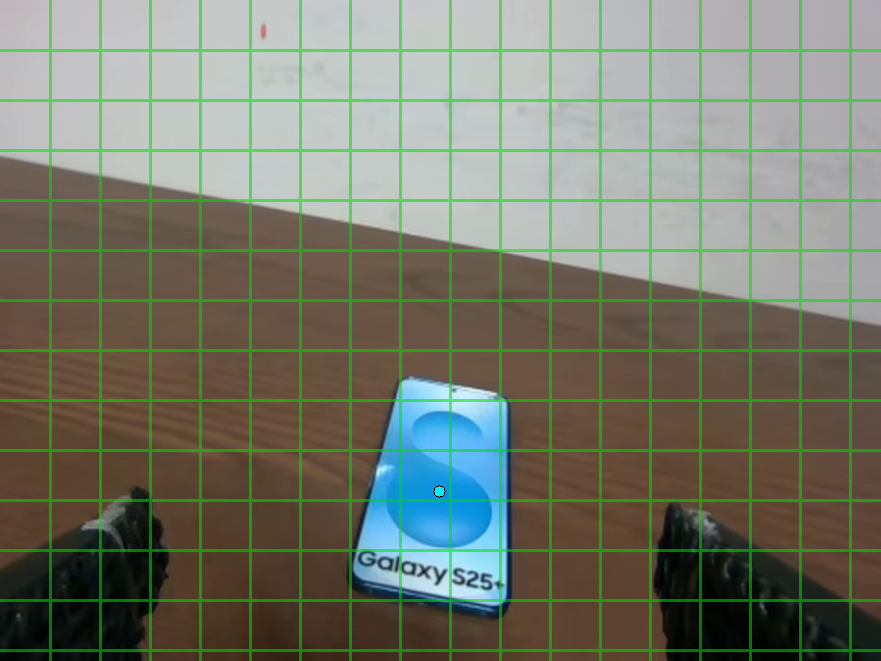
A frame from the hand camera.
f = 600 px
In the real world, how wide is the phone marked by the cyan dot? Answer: 0.073 m
